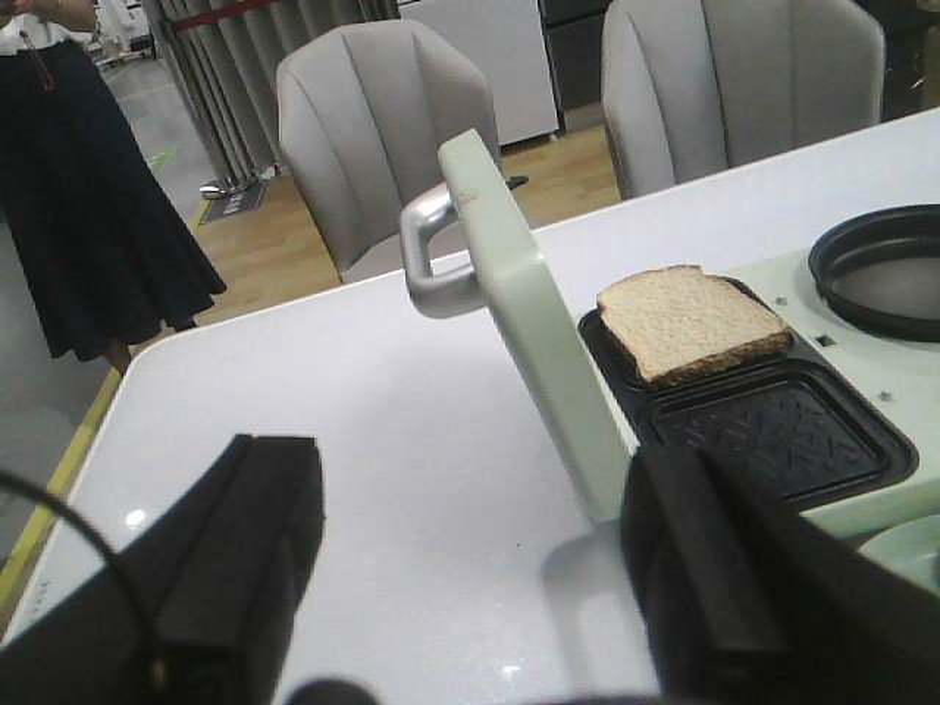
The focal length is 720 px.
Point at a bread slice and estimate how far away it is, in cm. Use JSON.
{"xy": [686, 326], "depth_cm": 53.3}
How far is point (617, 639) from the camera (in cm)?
41.8
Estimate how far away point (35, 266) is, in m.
1.94
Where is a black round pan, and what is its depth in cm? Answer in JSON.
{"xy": [876, 263], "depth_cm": 56.7}
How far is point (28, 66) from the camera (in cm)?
175.8
